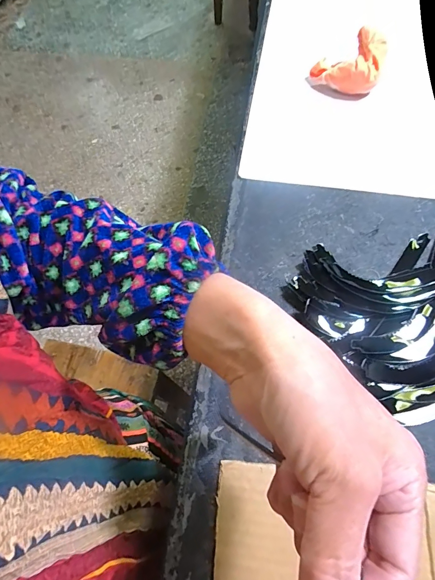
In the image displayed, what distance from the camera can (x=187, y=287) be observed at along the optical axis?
0.179 m

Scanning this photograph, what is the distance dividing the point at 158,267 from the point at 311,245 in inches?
9.98

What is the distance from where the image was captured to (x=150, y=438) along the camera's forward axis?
0.449 metres

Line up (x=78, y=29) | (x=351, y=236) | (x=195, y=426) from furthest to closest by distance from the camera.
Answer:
1. (x=78, y=29)
2. (x=351, y=236)
3. (x=195, y=426)

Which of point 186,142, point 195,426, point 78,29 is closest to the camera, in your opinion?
point 195,426

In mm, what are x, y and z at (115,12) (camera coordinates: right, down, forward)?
(-577, -1568, 1957)

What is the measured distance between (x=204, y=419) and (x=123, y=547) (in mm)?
167

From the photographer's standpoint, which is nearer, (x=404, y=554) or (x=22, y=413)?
(x=404, y=554)

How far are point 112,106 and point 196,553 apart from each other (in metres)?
1.804

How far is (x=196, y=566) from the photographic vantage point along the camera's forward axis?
0.280m

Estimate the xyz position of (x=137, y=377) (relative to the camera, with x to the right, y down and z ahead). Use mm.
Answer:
(-139, 151, 598)

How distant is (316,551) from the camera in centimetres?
12.4

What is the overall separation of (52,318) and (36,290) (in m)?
0.035

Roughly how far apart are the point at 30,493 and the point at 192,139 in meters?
1.537

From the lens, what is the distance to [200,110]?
1602 millimetres

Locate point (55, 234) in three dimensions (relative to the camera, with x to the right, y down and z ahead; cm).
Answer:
(-10.5, -3.6, 22.4)

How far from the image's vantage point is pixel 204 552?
0.283 meters

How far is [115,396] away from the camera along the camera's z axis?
50.8 centimetres

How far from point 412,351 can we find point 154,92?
1.740 meters

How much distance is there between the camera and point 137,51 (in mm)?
1793

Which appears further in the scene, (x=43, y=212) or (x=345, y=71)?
(x=345, y=71)

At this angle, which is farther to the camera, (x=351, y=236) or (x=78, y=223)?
(x=351, y=236)

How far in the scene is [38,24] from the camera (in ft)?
6.417
